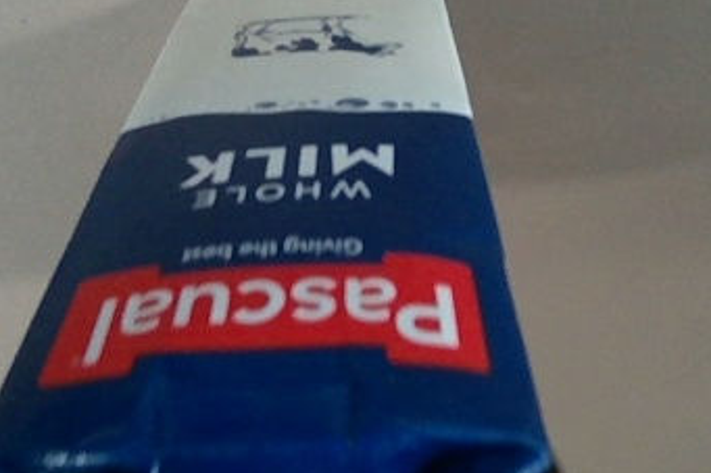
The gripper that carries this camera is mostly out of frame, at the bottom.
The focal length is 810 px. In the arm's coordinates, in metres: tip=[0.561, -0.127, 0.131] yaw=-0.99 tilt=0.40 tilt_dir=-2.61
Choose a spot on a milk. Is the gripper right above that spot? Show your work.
Milk: at (292, 278)
Where the gripper would land: (313, 160)
Gap right in the picture ≈ 0.006 m, ignoring height (the point only appears left of the landing spot because of the viewpoint)
Gap up in the picture ≈ 0.064 m, ignoring height (the point only appears below the landing spot because of the viewpoint)
Picture right, in the arm's axes = (cos(yaw), sin(yaw)) = (cos(-0.99), sin(-0.99)) = (0.549, -0.836)
Picture up, in the arm's axes = (-sin(yaw), cos(yaw)) = (0.836, 0.549)
Move = gap right × picture right + gap up × picture up = 0.006 × (0.549, -0.836) + 0.064 × (0.836, 0.549) = (0.057, 0.030) m
New position = tip + move = (0.561, -0.127) + (0.057, 0.030) = (0.618, -0.097) m
Distance to move = √(0.057² + 0.030²) = 0.064 m
Lined up (within 0.02 m)? 0.064 ≥ 0.02, so no
